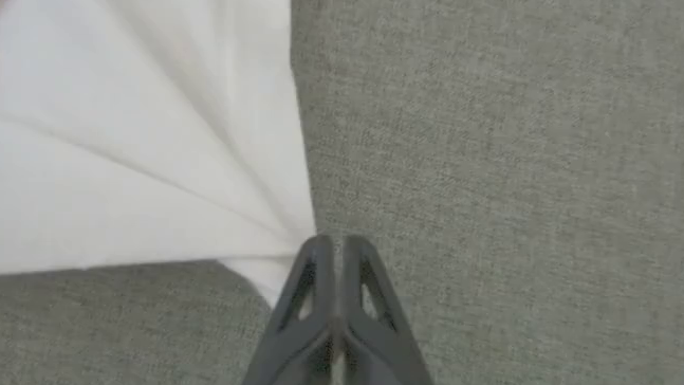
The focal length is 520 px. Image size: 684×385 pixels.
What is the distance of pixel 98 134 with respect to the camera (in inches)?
5.05

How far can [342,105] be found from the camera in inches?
5.83

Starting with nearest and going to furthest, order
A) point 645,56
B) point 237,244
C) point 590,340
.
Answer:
point 237,244 < point 590,340 < point 645,56

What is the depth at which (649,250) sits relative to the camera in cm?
15.1

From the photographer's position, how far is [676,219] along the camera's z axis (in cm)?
15.5

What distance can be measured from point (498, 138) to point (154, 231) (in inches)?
3.84

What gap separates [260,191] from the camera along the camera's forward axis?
128 mm

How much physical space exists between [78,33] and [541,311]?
143 millimetres

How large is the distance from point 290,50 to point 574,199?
0.09 m

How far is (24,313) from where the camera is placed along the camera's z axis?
0.425ft

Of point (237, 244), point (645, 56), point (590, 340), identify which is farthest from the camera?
point (645, 56)

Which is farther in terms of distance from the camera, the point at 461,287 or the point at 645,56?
the point at 645,56

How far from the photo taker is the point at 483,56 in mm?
158

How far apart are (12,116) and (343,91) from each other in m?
0.09

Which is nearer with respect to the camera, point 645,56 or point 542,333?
point 542,333

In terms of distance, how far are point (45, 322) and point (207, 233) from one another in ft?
0.16

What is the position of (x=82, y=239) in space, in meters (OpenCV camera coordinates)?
(-0.062, 0.011, 0.124)

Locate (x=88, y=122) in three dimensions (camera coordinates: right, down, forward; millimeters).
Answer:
(-63, -17, 129)

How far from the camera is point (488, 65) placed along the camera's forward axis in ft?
0.52

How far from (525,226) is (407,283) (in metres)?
0.04

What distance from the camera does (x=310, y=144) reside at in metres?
0.14

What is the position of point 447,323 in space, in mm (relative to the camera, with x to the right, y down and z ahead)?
(28, 35, 139)

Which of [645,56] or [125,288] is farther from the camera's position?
[645,56]
